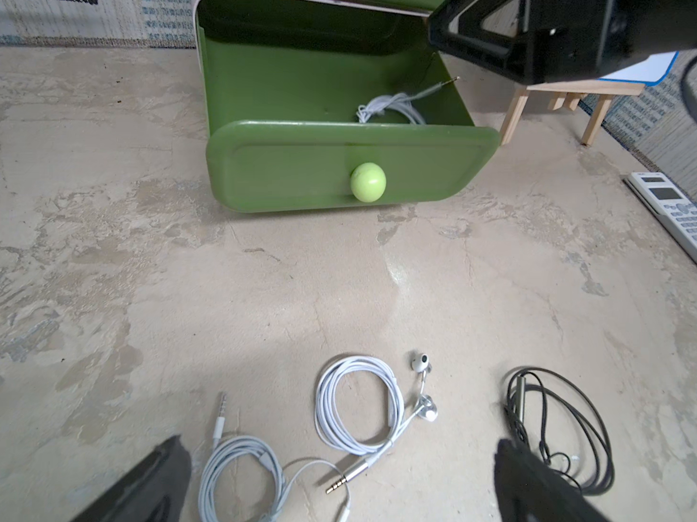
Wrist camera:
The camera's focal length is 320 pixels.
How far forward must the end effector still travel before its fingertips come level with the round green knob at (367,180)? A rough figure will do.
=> ~0.14 meters
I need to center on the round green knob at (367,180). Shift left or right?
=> Right
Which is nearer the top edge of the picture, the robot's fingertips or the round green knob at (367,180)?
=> The round green knob at (367,180)
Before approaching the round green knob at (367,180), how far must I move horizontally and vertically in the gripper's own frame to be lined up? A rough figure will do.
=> 0.01 meters right and 0.05 meters up
